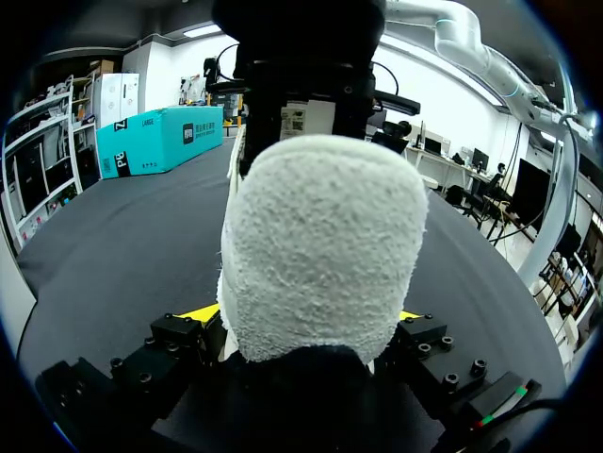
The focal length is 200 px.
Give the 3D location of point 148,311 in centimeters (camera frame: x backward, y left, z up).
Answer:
(-10.8, 11.4, -6.0)

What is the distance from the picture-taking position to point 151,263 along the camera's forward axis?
0.149m

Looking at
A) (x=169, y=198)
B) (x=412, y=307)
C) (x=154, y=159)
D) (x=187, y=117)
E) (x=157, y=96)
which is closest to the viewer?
(x=412, y=307)

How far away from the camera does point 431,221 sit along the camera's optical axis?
283 millimetres

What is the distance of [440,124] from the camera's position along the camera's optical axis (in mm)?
2601

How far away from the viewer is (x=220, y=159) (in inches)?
18.50

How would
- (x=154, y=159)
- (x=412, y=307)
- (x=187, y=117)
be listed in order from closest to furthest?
(x=412, y=307)
(x=154, y=159)
(x=187, y=117)

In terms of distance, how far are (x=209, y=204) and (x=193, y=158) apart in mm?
344

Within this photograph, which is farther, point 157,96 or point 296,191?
point 157,96

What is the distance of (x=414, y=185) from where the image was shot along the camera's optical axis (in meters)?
0.044

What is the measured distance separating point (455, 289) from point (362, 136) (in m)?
0.178

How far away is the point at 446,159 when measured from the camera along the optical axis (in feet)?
8.248

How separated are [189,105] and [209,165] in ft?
10.952

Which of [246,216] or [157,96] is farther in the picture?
[157,96]

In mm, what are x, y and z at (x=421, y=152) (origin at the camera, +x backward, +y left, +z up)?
(-2532, -1920, 1244)

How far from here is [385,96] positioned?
9.8cm

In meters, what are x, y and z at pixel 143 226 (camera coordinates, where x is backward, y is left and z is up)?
(-0.194, 0.197, 0.006)

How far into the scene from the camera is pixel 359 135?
0.111 meters

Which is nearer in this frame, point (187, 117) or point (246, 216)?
point (246, 216)

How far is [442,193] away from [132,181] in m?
4.371

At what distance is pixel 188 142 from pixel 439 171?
398.5cm

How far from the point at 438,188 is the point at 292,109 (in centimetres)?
434.7

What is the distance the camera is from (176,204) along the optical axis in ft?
0.820
